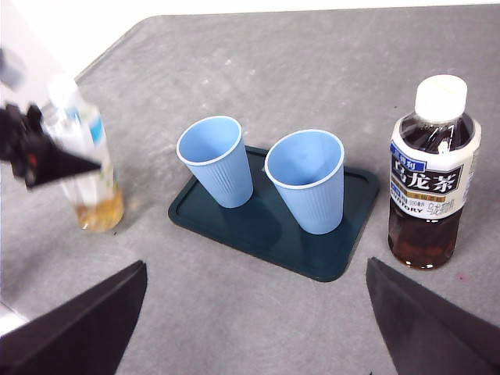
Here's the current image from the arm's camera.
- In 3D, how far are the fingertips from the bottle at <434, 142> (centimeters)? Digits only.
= 18.8
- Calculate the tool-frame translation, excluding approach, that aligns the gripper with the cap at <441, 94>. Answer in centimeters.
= right: 12.2, then up: 4.4
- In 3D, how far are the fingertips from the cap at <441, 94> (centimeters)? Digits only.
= 18.9
